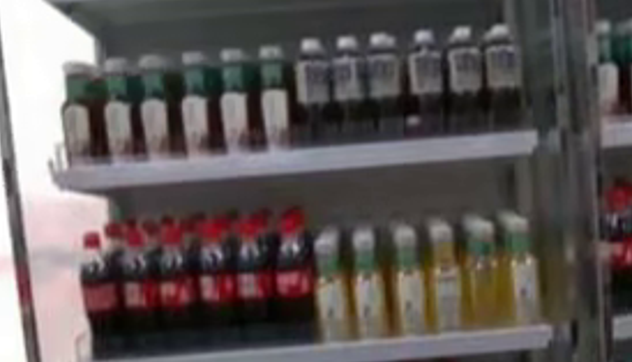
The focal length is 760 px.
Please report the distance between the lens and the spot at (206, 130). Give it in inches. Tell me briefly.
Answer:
Along the camera's viewing axis, the spot at (206, 130) is 56.9 inches out.
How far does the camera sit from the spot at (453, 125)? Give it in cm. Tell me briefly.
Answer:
The camera is separated from the spot at (453, 125) by 144.1 centimetres.
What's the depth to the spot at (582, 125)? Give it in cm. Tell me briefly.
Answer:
Along the camera's viewing axis, the spot at (582, 125) is 124.4 centimetres out.
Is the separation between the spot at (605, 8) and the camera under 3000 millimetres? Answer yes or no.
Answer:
Yes
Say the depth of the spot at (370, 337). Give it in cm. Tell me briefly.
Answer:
Seen from the camera, the spot at (370, 337) lies at a depth of 138.2 centimetres.
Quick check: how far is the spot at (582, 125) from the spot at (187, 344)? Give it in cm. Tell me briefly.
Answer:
Measured in 3D, the distance from the spot at (582, 125) to the spot at (187, 344) is 80.5 centimetres.
